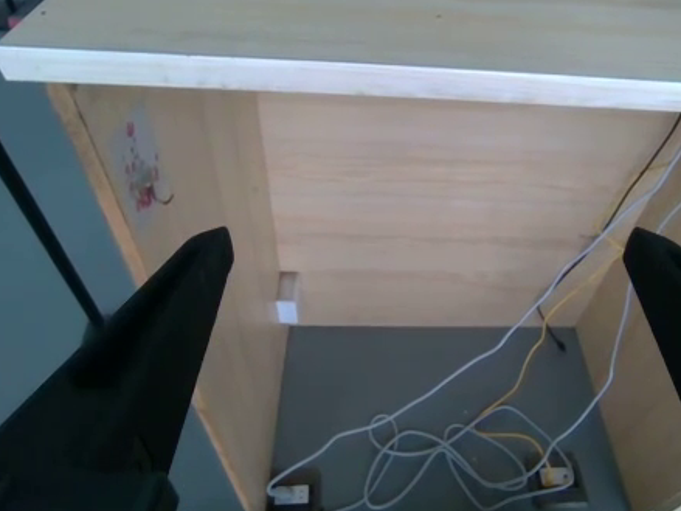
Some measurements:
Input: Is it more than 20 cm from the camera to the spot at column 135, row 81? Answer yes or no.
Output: Yes.
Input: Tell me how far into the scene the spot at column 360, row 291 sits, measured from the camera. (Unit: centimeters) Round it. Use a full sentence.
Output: Along the camera's viewing axis, the spot at column 360, row 291 is 120 cm out.
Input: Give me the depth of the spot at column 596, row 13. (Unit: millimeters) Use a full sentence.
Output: Looking through the camera, the spot at column 596, row 13 is about 313 mm away.
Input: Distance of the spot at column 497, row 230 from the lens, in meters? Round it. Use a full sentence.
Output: From where the picture was taken, the spot at column 497, row 230 is about 1.05 m away.
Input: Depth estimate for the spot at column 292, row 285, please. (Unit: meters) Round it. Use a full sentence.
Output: In camera coordinates, the spot at column 292, row 285 has a depth of 1.13 m.
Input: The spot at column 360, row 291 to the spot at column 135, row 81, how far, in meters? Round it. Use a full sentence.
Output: The spot at column 360, row 291 and the spot at column 135, row 81 sit about 0.97 m from each other.
